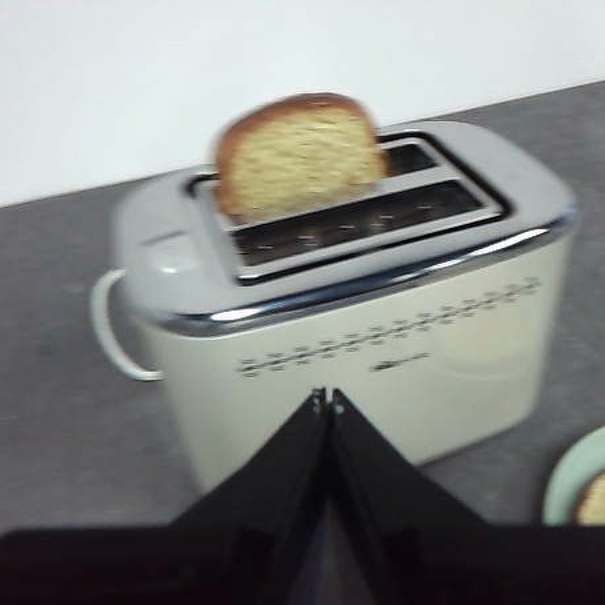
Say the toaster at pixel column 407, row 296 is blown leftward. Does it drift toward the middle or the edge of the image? the middle
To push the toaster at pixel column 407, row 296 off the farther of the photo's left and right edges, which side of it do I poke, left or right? right
